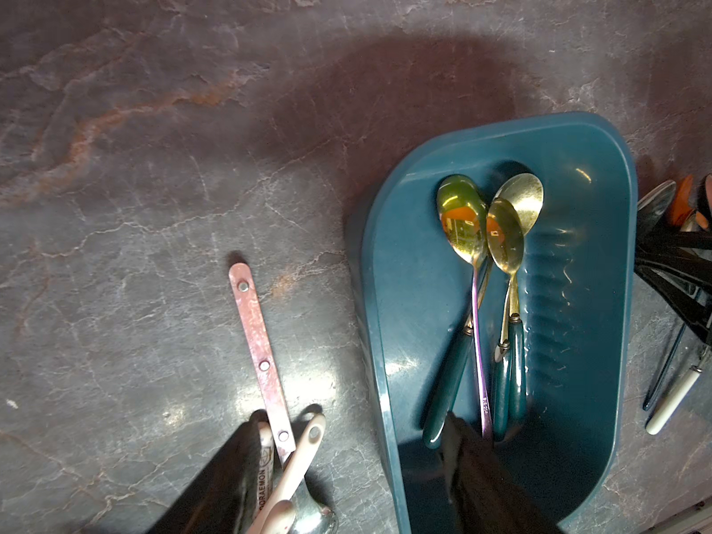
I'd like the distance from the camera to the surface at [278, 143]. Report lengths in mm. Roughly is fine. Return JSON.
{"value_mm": 164}
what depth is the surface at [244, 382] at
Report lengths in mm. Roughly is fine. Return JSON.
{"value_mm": 183}
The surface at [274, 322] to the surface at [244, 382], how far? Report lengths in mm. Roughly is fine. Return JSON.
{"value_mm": 39}
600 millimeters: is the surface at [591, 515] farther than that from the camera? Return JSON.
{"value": false}
